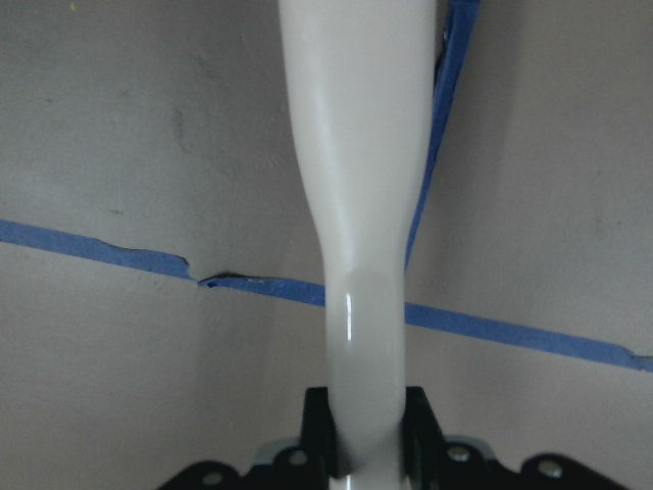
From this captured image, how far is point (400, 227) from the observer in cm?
12.6

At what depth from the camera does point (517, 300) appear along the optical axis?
0.638ft

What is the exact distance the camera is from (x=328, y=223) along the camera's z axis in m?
0.12

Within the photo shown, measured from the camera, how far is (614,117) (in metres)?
0.17

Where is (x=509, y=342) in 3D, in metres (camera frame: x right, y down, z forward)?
(0.077, 0.041, 0.202)

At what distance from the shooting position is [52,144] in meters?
0.18

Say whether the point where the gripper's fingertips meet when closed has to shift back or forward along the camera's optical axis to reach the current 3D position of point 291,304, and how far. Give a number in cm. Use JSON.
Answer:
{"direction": "forward", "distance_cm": 4.1}

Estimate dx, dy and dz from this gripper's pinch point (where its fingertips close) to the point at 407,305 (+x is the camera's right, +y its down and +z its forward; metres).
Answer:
(0.021, -0.033, 0.038)

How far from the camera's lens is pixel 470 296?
0.20m

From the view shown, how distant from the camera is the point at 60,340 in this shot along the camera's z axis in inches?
8.46

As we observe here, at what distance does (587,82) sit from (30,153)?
20.9cm

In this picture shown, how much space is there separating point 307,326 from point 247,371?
0.04 meters

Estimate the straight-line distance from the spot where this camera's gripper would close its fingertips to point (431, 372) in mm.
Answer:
59

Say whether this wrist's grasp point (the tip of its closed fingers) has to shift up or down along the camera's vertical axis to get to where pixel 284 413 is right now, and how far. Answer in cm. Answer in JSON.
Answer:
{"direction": "down", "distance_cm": 2.1}

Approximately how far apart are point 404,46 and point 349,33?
0.045 feet

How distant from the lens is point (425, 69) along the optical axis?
118 mm

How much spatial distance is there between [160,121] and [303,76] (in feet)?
0.27

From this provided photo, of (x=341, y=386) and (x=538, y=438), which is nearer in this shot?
(x=341, y=386)

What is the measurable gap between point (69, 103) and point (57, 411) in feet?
0.49

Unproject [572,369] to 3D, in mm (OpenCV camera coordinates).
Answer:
(106, 53, 205)

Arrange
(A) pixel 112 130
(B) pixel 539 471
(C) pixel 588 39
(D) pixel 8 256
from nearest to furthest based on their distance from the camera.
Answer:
(B) pixel 539 471
(C) pixel 588 39
(A) pixel 112 130
(D) pixel 8 256

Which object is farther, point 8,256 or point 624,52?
point 8,256

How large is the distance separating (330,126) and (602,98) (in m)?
0.11

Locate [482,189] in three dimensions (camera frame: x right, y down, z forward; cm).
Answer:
(5.8, -2.2, 17.9)

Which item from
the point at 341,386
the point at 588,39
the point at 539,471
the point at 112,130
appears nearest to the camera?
the point at 539,471

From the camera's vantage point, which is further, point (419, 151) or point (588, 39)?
point (588, 39)

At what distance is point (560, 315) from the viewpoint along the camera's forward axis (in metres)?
0.20
